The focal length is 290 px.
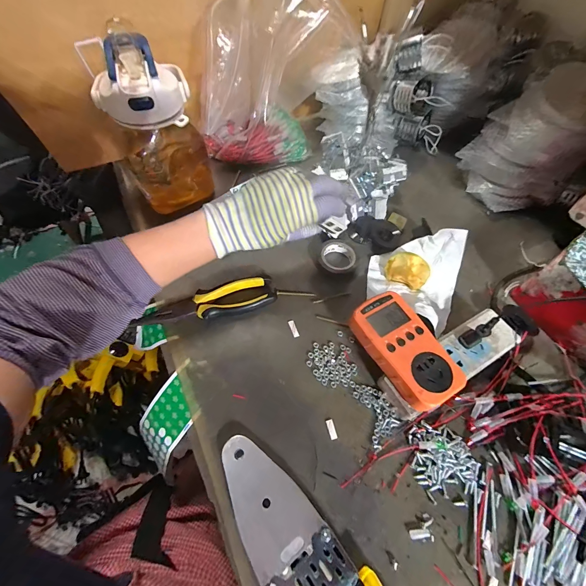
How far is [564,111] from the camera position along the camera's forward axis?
1.265 ft

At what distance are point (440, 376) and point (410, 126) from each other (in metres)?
0.433

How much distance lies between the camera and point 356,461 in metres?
0.313

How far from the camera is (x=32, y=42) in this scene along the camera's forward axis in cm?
34.6

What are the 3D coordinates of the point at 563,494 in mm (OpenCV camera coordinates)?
(280, 209, 296)

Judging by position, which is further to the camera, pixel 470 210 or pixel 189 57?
pixel 470 210

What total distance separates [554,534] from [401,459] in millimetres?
154

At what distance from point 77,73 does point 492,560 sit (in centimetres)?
76.9

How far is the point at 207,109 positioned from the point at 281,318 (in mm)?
308

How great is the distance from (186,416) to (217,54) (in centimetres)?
46.1

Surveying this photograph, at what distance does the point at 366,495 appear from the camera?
298 mm

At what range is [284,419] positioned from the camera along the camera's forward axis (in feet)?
1.083

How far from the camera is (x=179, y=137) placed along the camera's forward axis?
1.449ft

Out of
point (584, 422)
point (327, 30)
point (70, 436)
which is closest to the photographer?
point (584, 422)

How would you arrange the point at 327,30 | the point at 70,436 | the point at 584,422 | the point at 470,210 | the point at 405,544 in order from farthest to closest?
the point at 70,436, the point at 470,210, the point at 327,30, the point at 584,422, the point at 405,544

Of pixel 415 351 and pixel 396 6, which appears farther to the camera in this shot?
pixel 396 6

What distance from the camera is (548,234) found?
466 millimetres

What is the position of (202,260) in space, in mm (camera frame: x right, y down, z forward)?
(-101, -36, 321)

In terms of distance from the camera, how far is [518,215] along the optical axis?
0.482 metres

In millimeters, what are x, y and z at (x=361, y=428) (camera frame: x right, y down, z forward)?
(78, 156, 329)

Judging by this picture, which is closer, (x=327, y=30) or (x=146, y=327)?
(x=146, y=327)

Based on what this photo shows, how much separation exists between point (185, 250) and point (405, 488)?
1.120 feet

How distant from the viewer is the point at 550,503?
297 millimetres
